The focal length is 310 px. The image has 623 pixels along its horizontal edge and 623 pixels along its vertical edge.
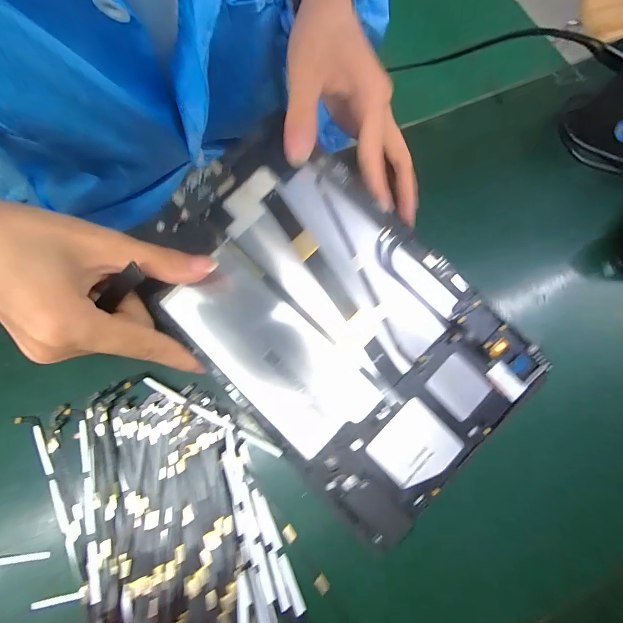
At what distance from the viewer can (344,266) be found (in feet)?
0.660

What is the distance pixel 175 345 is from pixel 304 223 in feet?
0.355

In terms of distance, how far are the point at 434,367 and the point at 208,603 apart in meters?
0.191

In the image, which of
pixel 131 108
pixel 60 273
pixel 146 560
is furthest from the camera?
pixel 131 108

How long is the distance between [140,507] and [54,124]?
0.901 ft

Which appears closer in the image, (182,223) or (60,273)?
(60,273)

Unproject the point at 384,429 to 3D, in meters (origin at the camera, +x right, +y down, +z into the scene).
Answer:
(0.043, 0.070, 0.185)

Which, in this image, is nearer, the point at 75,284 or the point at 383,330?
the point at 75,284

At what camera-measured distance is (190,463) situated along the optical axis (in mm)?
200

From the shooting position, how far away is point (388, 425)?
18.5 cm

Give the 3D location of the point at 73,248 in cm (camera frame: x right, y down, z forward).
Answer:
(-11.9, -3.2, 15.7)

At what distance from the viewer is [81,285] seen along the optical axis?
0.152 meters

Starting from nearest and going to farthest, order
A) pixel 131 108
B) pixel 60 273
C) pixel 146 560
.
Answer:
pixel 60 273 → pixel 146 560 → pixel 131 108

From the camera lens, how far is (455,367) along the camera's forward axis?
191 millimetres

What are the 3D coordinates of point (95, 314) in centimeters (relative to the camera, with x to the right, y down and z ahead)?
(-10.4, 0.2, 15.1)

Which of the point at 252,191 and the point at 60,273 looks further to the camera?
the point at 252,191

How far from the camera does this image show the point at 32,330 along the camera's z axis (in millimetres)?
139

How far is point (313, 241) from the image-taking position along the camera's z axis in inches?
7.90

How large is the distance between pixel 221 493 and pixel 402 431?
0.120m

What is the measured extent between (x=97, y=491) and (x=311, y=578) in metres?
0.144

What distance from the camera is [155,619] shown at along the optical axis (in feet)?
0.587

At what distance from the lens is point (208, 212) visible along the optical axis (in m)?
0.200

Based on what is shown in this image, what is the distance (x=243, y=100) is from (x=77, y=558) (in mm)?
383
